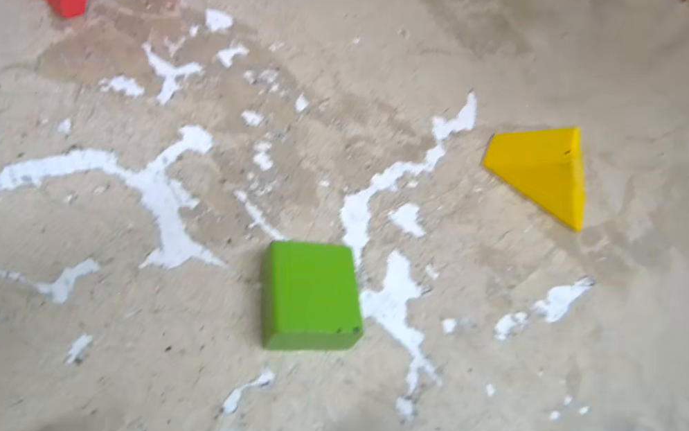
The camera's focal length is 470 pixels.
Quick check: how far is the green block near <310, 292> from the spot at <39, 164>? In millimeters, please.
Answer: approx 99 mm
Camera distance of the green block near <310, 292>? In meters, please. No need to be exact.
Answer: 0.15 m from the camera.
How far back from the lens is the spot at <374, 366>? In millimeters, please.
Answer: Close to 160 mm.
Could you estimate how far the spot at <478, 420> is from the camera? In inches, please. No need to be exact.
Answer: Somewhere near 6 in.
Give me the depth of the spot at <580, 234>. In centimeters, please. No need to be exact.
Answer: The depth is 24 cm.
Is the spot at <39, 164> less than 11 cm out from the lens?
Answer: No.
